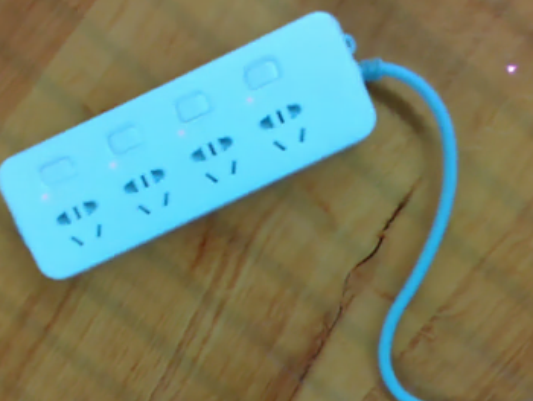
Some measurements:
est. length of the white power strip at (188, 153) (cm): 21.4
